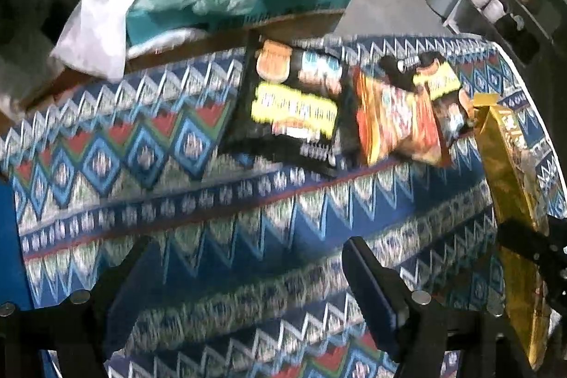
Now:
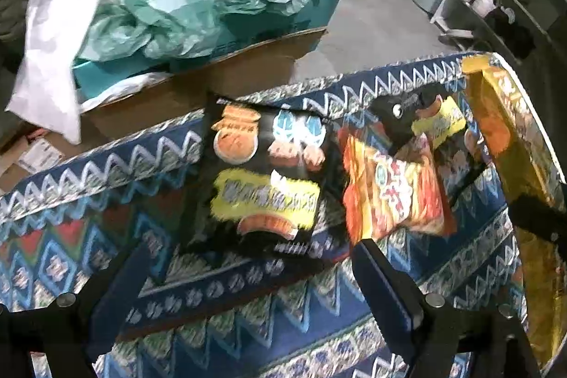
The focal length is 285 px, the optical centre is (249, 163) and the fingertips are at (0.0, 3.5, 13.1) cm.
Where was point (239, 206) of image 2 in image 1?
[274, 111]
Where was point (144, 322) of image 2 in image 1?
[177, 216]
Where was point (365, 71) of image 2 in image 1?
[375, 35]
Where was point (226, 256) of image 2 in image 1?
[257, 159]
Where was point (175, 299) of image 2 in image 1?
[208, 195]
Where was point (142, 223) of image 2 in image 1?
[187, 129]
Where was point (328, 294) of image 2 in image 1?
[343, 206]
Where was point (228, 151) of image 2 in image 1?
[267, 69]
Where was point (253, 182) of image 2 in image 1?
[285, 95]
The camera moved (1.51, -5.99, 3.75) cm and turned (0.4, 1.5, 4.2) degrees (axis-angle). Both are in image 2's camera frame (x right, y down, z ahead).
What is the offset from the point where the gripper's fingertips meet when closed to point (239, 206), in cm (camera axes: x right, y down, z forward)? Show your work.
In image 1: (274, 111)
Lens distortion: small
Without the rotation = (274, 111) rotated by (-0.4, -1.5, -4.2) degrees = (263, 112)
Disparity in y = 112 − 206 = -94 px
Pixels from centre = 112 − 163 = -51 px
Depth = (focal length × move down − pixels from centre × move ahead) ÷ disparity = (285 × (-5.99) − (-51) × 3.75) ÷ (-94) = (-1707.15 − (-191.25)) ÷ (-94) = -1515.9 ÷ (-94) = 16.1 cm
Right of the camera = (x − centre x) × depth ÷ focal length = (239 − 249) × 16.1 ÷ 285 = -0.6 cm
Down from the camera = (y − centre y) × depth ÷ focal length = (206 − 163) × 16.1 ÷ 285 = 2.4 cm
Offset = (right, down, depth) − fingertips = (-0.6, 2.4, 16.1) − (0.0, 3.5, 13.1) = (-0.6, -1.1, 3.0) cm
Is that point where the fingertips would close? no
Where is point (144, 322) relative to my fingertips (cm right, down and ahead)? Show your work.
In image 1: (177, 216)
Lens distortion: too large to triangulate
Estimated depth ≈ 15.1 cm
Right of the camera ≈ -6.7 cm
Down from the camera ≈ 10.1 cm
Offset = (right, down, depth) − fingertips = (-6.7, 10.1, 15.1) − (0.0, 3.5, 13.1) = (-6.7, 6.6, 2.0) cm
Is that point where the fingertips would close? no
